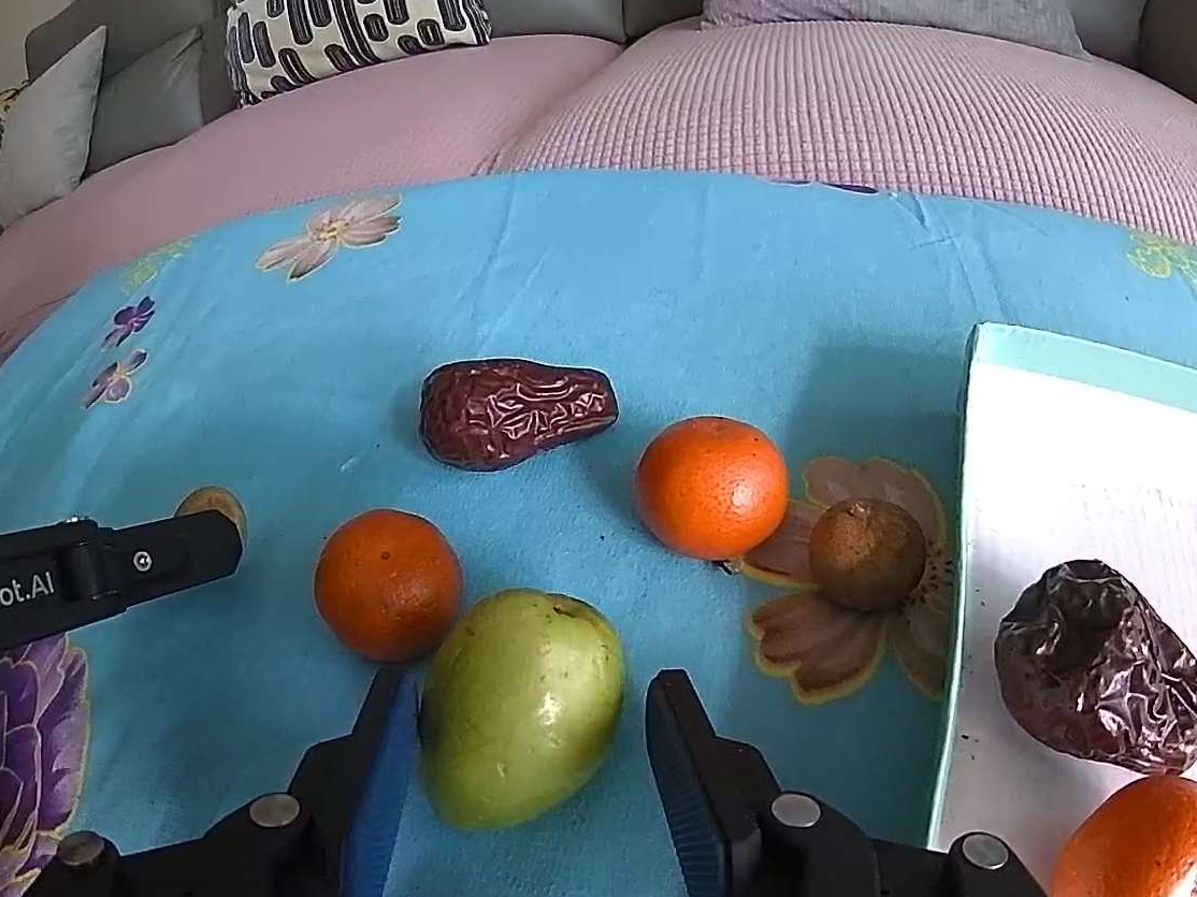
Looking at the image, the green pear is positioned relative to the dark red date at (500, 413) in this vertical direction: down.
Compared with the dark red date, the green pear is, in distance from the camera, closer.
